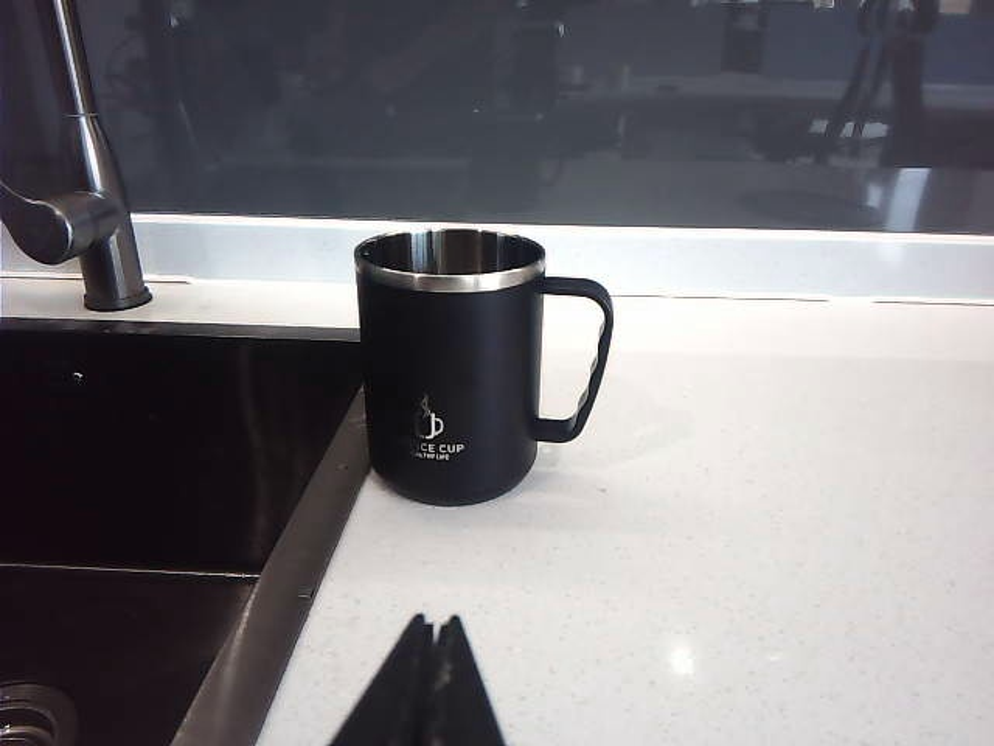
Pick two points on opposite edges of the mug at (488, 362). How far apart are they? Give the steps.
Physical span ≈ 12.5 cm
Opposite edges: (479, 230), (498, 493)
Span in pixels = sqrt((498 - 479)^2 + (493 - 230)^2) = 264 px
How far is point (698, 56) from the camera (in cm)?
54.7
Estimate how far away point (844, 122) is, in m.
0.56
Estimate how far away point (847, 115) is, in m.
0.56
